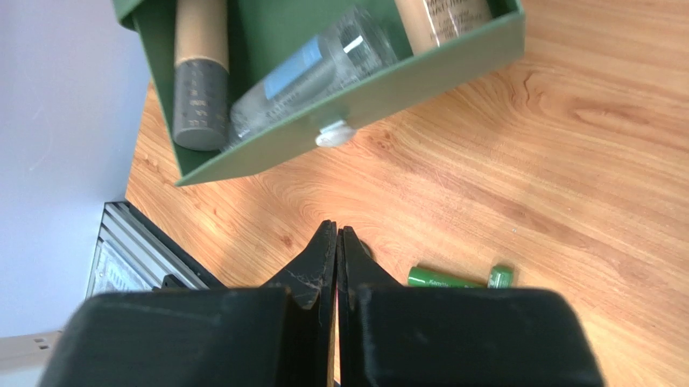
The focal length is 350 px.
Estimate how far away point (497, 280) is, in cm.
29.1
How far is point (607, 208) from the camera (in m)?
0.263
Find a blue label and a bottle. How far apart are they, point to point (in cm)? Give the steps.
Blue label: at (307, 57), depth: about 17.4 cm
Bottle: at (347, 52), depth: about 16.6 cm
Offset across the image: about 2.0 cm
Depth offset = 17.4 - 16.6 = 0.8 cm
Distance = sqrt(offset across the image^2 + depth offset^2) = sqrt(2.0^2 + 0.8^2) = 2.2 cm
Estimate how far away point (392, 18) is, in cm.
18.9
